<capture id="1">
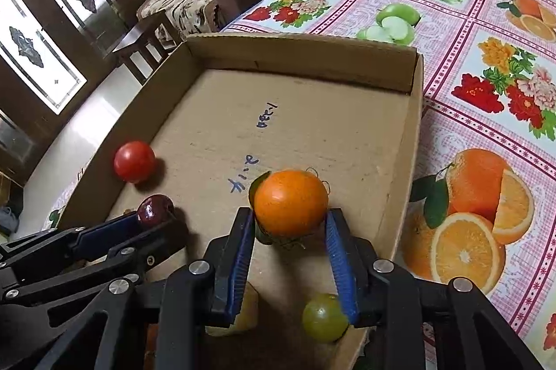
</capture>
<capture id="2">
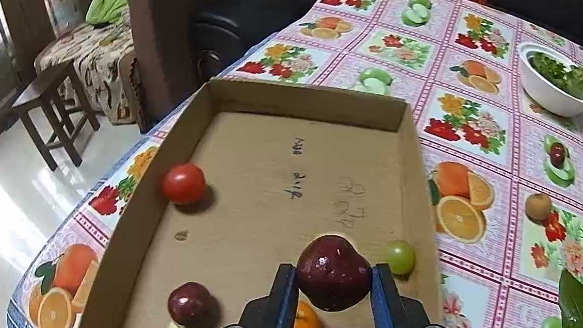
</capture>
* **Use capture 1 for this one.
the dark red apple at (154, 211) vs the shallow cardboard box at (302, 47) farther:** the shallow cardboard box
